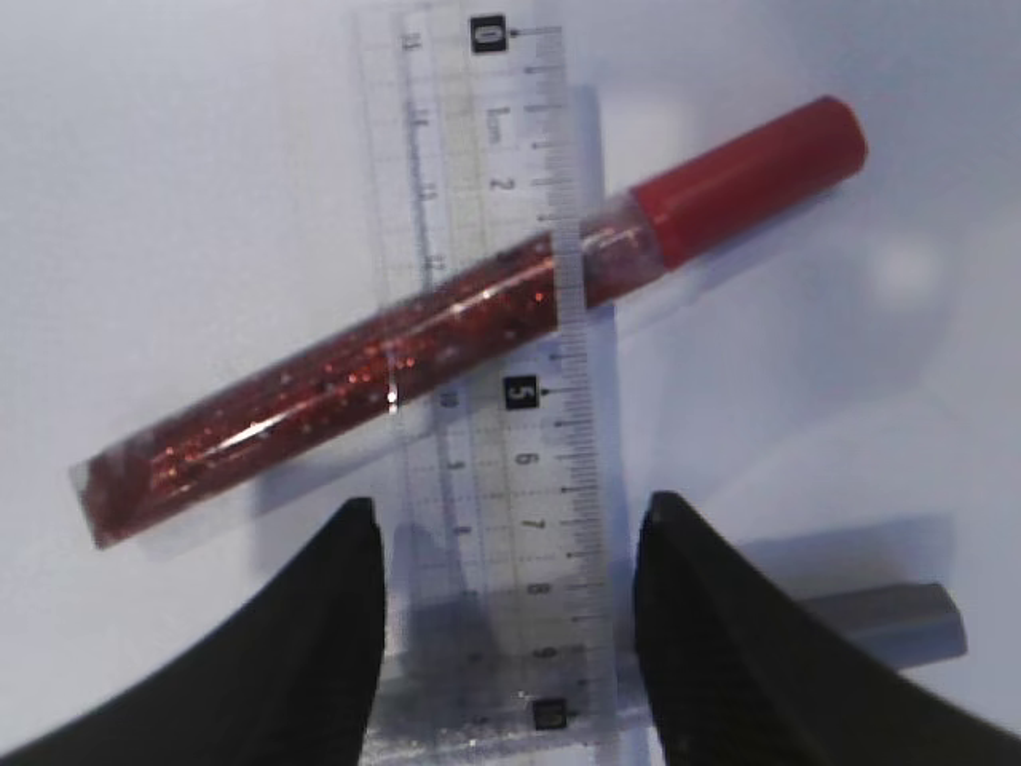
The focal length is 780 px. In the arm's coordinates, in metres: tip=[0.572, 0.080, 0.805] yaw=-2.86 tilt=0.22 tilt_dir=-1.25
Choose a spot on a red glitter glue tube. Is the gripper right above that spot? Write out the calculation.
Red glitter glue tube: pixel (415, 343)
Where the gripper would land: (505, 509)
Error right in the image ≈ -0.014 m
Error up in the image ≈ 0.026 m
Image right, in the arm's axes = (cos(yaw), sin(yaw)) = (cos(-2.86), sin(-2.86)) = (-0.961, -0.278)
Image up, in the arm's axes = (-sin(yaw), cos(yaw)) = (0.278, -0.961)
Move = error right · image right + error up · image up = -0.014 · (-0.961, -0.278) + 0.026 · (0.278, -0.961) = (0.021, -0.021) m
Target = tip + move = (0.572, 0.080) + (0.021, -0.021) = (0.593, 0.059) m
Length of the move = √(0.021² + (-0.021)²) = 0.030 m
Lined up (within 0.02 m)? 0.030 ≥ 0.02, so no
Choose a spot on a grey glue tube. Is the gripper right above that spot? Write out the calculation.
Grey glue tube: pixel (894, 618)
Where the gripper would land: (505, 509)
Error right in the image ≈ 0.061 m
Error up in the image ≈ -0.017 m
Image right, in the arm's axes = (cos(yaw), sin(yaw)) = (cos(-2.86), sin(-2.86)) = (-0.961, -0.278)
Image up, in the arm's axes = (-sin(yaw), cos(yaw)) = (0.278, -0.961)
Move = error right · image right + error up · image up = 0.061 · (-0.961, -0.278) + (-0.017) · (0.278, -0.961) = (-0.063, -0.001) m
Target = tip + move = (0.572, 0.080) + (-0.063, -0.001) = (0.509, 0.079) m
Length of the move = √((-0.063)² + (-0.001)²) = 0.063 m
Lined up (within 0.02 m)? 0.063 ≥ 0.02, so no
